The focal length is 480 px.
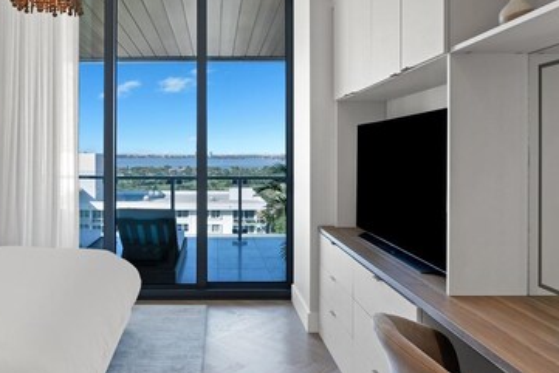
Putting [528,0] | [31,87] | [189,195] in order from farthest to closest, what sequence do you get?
[189,195] > [31,87] > [528,0]

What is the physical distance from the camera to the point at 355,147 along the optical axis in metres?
3.46

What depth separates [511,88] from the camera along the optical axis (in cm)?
184

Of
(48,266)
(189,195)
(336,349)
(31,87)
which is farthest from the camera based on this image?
(189,195)

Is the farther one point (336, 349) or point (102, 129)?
point (102, 129)

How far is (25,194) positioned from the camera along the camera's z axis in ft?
12.0

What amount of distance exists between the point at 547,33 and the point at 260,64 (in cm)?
373

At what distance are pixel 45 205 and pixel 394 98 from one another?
2795mm

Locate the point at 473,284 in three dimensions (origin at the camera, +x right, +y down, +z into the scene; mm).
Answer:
(690, 346, 1856)

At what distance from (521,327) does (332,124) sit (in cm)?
214

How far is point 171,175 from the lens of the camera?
183 inches

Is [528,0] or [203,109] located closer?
[528,0]

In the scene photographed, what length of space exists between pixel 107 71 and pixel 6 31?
853 millimetres

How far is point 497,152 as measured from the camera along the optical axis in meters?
1.84

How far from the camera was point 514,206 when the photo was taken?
1.86 meters

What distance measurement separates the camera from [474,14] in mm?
1838

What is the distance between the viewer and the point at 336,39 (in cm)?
337

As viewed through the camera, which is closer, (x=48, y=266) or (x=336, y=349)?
(x=48, y=266)

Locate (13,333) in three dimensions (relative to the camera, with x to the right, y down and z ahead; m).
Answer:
(-0.89, 0.49, 1.54)

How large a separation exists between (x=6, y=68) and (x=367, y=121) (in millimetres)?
2868

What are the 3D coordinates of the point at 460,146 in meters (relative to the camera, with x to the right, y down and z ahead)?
(0.65, -0.15, 1.83)

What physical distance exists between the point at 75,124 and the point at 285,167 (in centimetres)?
184

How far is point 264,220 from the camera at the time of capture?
4990mm
